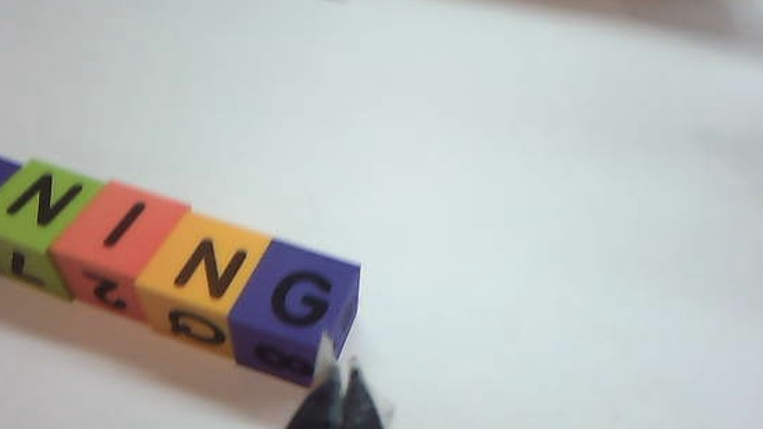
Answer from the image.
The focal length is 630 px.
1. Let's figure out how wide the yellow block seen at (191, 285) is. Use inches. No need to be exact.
It measures about 2in.
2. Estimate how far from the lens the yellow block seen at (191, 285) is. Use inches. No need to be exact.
12in or so.
